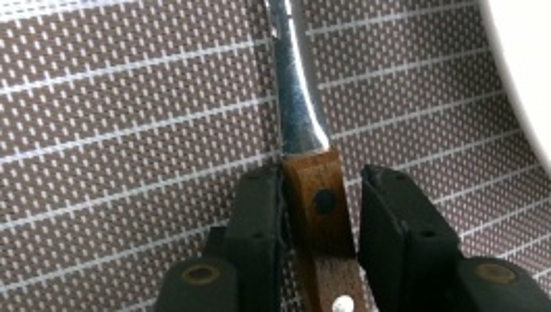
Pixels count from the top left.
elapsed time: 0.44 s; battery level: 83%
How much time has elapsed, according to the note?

0.44 s

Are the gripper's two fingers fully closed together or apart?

Apart

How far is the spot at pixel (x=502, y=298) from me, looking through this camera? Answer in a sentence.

The camera is 6.1cm from the spot at pixel (x=502, y=298).

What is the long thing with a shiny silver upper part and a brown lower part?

It looks like a metal utensil with a wooden handle, though its far end is out of view.

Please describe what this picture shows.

A black two-fingered gripper is positioned around the wooden handle of a metal utensil lying on a brown and white striped woven surface, with the edge of a smooth white object at the upper right.

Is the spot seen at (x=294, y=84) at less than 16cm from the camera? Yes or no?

yes

